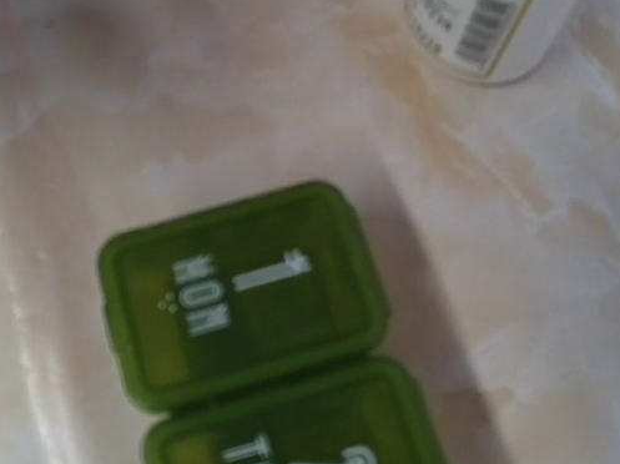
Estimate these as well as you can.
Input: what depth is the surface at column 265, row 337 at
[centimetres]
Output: 9.1 centimetres.
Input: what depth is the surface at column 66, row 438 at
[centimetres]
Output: 10.7 centimetres.
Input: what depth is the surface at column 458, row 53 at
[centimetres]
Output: 12.7 centimetres.
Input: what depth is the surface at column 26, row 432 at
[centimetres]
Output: 10.6 centimetres.
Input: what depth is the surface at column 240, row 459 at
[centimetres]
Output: 8.4 centimetres.
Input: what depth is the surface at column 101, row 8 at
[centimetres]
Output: 13.9 centimetres.
